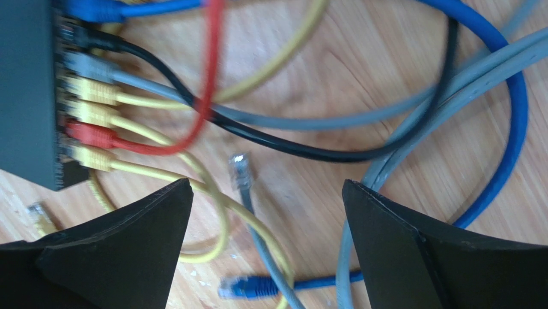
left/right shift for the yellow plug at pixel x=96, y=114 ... Left by 11 centimeters.
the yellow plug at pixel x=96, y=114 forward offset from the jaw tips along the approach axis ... 4 centimeters.
